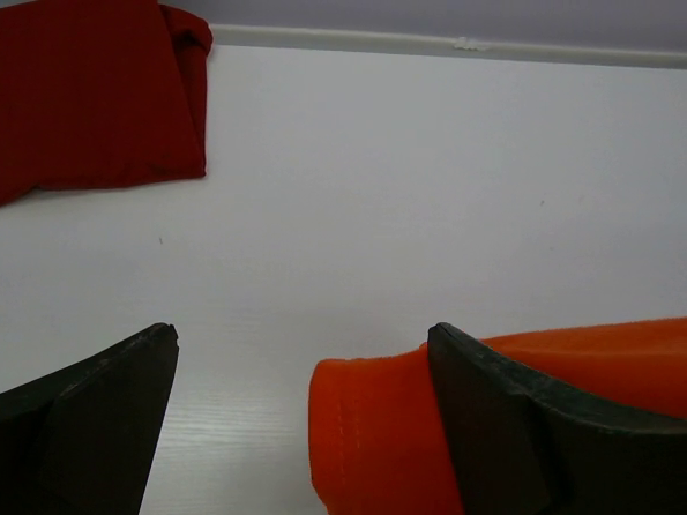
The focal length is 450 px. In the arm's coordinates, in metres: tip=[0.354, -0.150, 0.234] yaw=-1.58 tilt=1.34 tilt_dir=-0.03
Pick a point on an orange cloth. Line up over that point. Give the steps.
Orange cloth: at (380, 461)
Going straight down, the gripper lands at: (289, 428)
Gap right in the image ≈ 0.024 m
Gap up in the image ≈ -0.040 m
Image right, in the arm's axes = (cos(yaw), sin(yaw)) = (cos(-1.58), sin(-1.58)) = (-0.009, -1.000)
Image up, in the arm's axes = (-sin(yaw), cos(yaw)) = (1.000, -0.009)
Move = gap right × image right + gap up × image up = 0.024 × (-0.009, -1.000) + (-0.040) × (1.000, -0.009) = (-0.040, -0.024) m
New position = tip + move = (0.354, -0.150) + (-0.040, -0.024) = (0.314, -0.174) m
Distance to move = √((-0.040)² + (-0.024)²) = 0.047 m
Lined up to begin with (within 0.02 m)? 0.047 ≥ 0.02, so no
